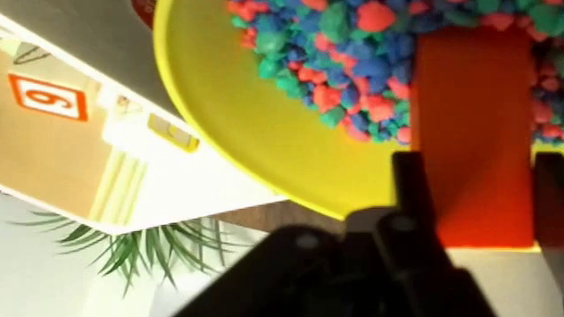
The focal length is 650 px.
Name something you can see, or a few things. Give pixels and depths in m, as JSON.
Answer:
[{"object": "red block", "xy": [473, 104], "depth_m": 0.164}]

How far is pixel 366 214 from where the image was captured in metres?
0.145

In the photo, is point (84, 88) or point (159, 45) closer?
point (159, 45)

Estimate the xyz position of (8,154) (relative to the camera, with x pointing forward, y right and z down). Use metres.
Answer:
(0.311, -0.122, -0.002)

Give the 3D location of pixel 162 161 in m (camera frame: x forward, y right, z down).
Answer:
(0.333, -0.058, 0.001)

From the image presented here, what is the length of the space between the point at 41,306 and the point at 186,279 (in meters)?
0.313

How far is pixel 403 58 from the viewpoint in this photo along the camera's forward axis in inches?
7.00

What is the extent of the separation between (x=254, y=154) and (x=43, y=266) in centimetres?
142.4

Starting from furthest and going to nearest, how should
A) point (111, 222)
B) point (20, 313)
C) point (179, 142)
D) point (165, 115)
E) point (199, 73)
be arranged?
point (20, 313)
point (111, 222)
point (179, 142)
point (165, 115)
point (199, 73)

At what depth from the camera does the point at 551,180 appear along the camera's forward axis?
0.480 feet

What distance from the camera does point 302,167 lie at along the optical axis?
23.0 centimetres

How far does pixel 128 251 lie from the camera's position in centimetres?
124.2

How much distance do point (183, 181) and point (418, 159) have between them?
7.04 inches

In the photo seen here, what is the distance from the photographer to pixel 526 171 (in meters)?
0.162

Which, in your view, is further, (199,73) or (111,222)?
(111,222)

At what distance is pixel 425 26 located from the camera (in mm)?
163

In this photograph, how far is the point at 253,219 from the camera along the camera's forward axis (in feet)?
1.560
